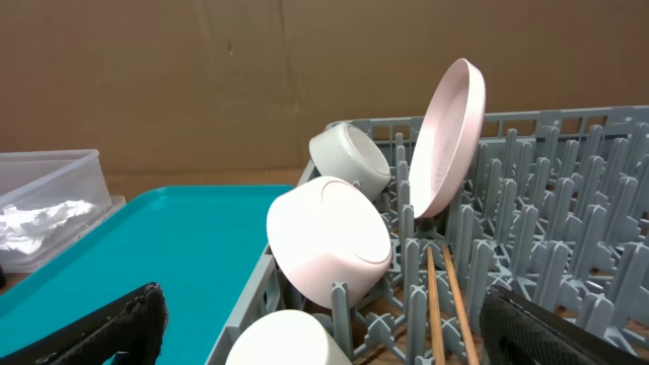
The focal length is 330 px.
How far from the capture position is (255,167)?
2.209 feet

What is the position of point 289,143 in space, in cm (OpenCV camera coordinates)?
(-6.2, -7.3, 63.9)

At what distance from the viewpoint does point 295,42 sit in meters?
0.553

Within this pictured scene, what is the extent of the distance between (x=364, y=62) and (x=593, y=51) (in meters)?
0.344

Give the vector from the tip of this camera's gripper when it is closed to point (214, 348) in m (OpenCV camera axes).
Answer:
(-0.058, 0.056, 0.083)

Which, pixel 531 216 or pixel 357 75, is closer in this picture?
pixel 531 216

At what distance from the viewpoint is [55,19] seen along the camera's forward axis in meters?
0.603

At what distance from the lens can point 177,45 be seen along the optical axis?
0.585 metres

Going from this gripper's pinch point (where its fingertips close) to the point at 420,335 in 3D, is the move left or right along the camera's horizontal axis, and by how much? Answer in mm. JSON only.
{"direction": "right", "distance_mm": 68}

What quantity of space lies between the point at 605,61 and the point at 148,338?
2.189 ft

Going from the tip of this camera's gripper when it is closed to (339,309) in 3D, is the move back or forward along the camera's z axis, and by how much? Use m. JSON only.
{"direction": "forward", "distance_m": 0.132}

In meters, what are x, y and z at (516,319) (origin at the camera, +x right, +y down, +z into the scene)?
(0.046, 0.033, 0.078)

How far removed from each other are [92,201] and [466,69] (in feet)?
1.855

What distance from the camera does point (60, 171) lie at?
1.519 ft

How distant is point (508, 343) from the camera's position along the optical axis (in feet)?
0.267

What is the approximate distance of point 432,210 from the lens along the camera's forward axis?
1.074 ft

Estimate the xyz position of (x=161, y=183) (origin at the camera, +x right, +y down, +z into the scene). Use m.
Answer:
(-0.321, 0.004, 0.660)

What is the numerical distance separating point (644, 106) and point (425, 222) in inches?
14.67

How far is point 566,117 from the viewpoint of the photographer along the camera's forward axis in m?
0.480

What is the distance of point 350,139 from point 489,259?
20.6cm

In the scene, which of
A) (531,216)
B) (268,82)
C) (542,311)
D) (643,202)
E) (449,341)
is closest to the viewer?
(542,311)

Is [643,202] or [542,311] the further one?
[643,202]

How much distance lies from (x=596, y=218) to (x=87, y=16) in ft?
2.622

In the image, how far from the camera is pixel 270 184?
603 millimetres

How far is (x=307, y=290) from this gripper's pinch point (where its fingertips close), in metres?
0.158

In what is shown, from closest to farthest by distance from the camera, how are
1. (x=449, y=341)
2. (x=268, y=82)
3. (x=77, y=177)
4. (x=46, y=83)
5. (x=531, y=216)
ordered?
(x=449, y=341)
(x=531, y=216)
(x=77, y=177)
(x=268, y=82)
(x=46, y=83)

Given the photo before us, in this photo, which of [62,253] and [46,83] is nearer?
[62,253]
